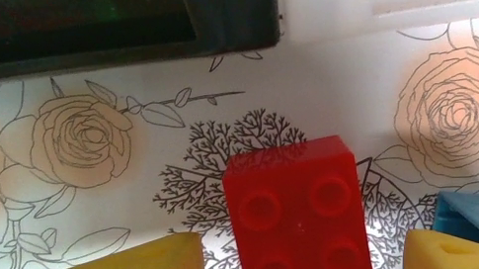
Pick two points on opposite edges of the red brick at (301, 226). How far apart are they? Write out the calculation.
True span ~ 3.0 cm
Endpoints: (235, 239), (363, 214)
Span in the image = sqrt((363 - 235)**2 + (239 - 214)**2) = 130 px
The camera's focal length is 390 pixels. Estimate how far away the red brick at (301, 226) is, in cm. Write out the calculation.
Distance = focal length * true span / span in the image = 390 * 3.0 / 130 = 9.0 cm
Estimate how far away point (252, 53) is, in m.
0.10
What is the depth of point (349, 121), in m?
0.11
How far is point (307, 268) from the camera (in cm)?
8.9
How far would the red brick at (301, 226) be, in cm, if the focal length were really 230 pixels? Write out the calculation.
Distance = focal length * true span / span in the image = 230 * 3.0 / 130 = 5.3 cm
